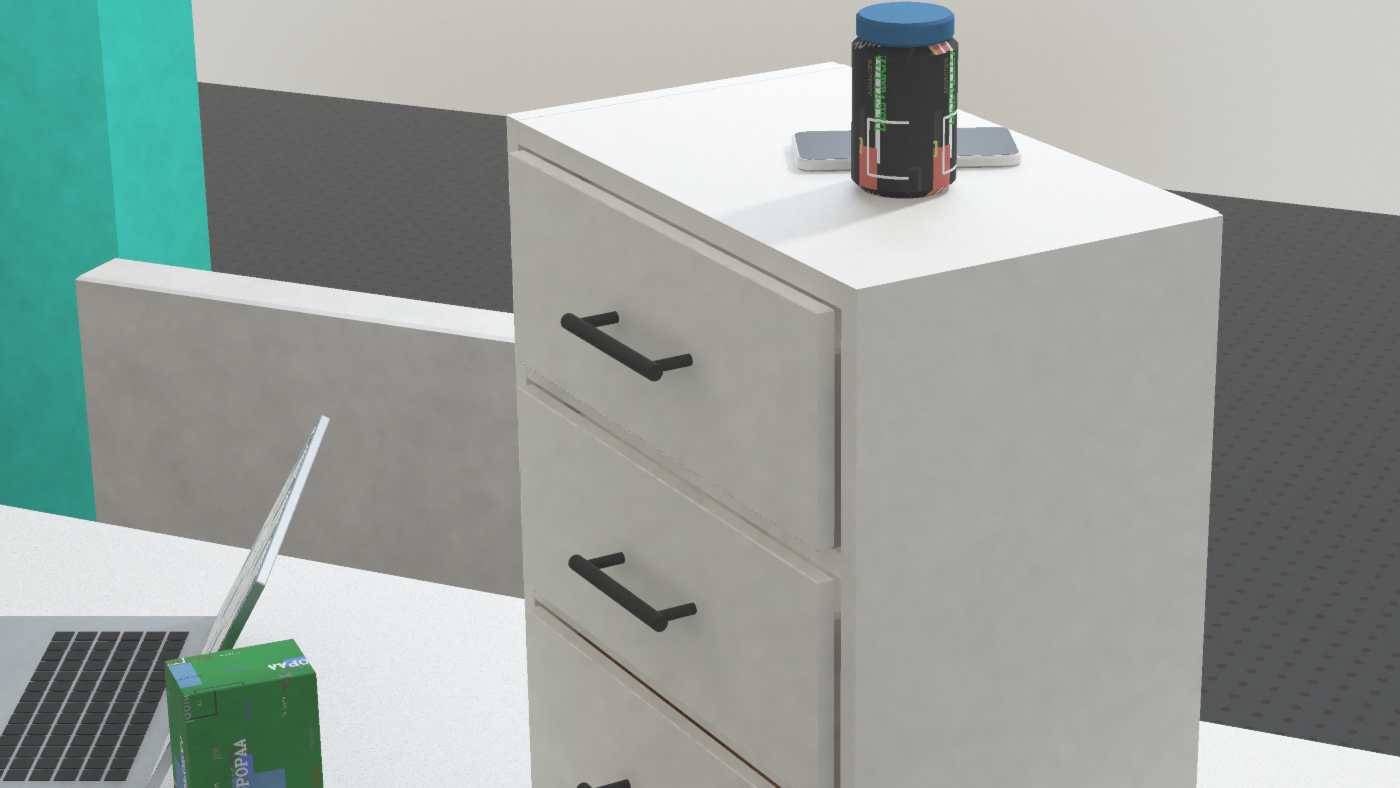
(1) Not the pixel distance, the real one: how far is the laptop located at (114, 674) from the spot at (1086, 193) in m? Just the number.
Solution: 0.97
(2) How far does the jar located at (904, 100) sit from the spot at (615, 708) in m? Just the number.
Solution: 0.49
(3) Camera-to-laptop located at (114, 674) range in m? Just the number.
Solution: 2.49
